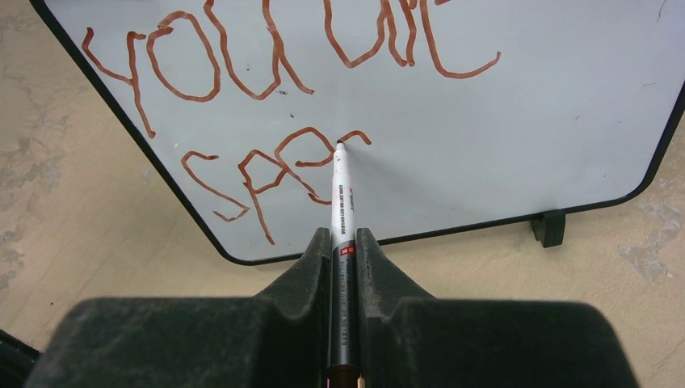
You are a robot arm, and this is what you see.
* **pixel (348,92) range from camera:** 18 cm
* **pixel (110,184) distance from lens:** 34 cm
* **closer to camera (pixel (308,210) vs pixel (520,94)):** pixel (520,94)
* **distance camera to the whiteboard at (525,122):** 19 cm
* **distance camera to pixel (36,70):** 39 cm
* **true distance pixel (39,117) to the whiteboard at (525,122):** 47 cm
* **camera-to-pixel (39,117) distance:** 37 cm
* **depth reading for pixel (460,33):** 16 cm
